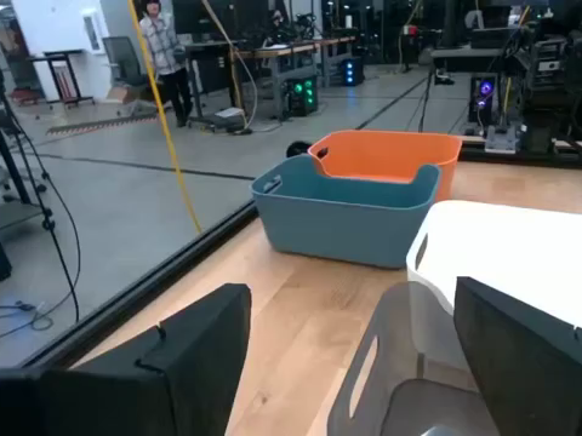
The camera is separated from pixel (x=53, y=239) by 2.293 m.
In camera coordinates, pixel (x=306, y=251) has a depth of 0.442 m.
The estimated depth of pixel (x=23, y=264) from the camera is 2.241 m.
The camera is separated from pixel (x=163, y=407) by 0.059 m.
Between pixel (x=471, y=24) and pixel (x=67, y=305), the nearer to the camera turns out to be pixel (x=471, y=24).
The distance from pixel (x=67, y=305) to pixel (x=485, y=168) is 1.887 m.
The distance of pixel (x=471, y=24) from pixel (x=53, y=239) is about 2.313 m.
